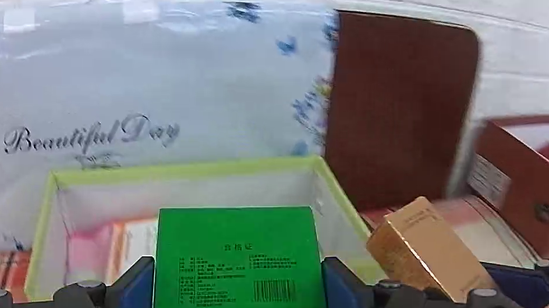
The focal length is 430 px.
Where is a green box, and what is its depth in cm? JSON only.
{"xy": [240, 298], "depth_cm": 13.3}
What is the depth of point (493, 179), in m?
0.52
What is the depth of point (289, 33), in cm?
39.2
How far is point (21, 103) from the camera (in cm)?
35.7
